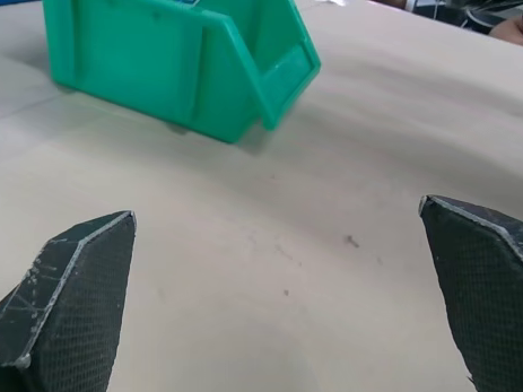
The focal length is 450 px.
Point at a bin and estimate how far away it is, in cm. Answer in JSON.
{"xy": [214, 63], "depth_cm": 24.9}
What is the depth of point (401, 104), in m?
0.39
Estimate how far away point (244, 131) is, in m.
0.28
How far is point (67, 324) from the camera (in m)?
0.07
